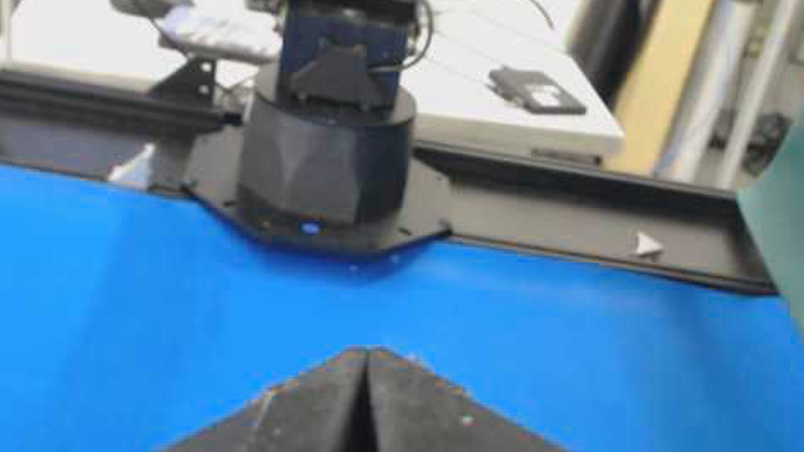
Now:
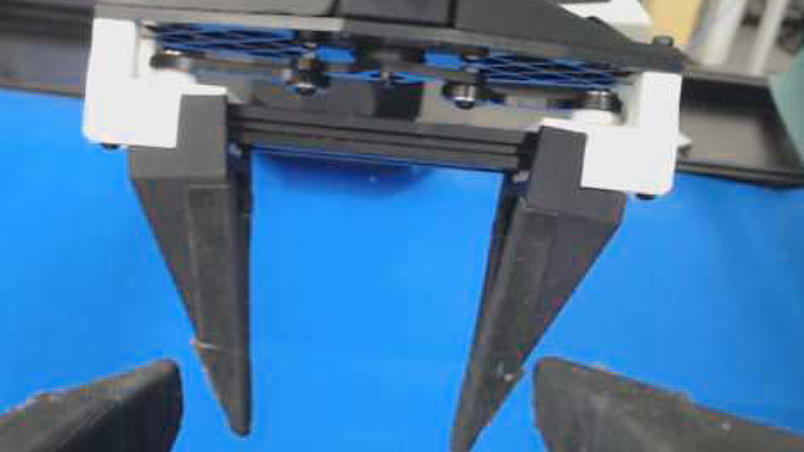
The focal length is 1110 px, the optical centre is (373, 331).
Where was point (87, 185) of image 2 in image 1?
[73, 259]
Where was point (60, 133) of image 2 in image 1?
[49, 209]
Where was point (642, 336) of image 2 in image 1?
[612, 432]
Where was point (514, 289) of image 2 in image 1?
moved
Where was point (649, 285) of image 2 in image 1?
[620, 383]
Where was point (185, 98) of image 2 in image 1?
moved
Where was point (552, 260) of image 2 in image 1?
moved
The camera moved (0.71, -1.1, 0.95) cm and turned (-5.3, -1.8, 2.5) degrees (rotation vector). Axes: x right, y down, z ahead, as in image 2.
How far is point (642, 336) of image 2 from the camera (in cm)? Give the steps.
Same point in image 1: (612, 432)
Lens distortion: small
Without the rotation = (612, 432) rotated by (5.3, 1.8, -2.5) degrees = (650, 318)
Shift in y = 318 - 336 = -18 px
Pixels from centre = 318 - 331 = -13 px
Depth = (focal length * move down - pixels from centre * move ahead) / shift = (1110 * (-1.1) - (-13) * 0.95) / (-18) = (-1221 - (-12.35)) / (-18) = -1208.65 / (-18) = 67.1 cm
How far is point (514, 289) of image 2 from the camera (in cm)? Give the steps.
Same point in image 1: it moved, so can't triangulate
Depth ~ 25.4 cm
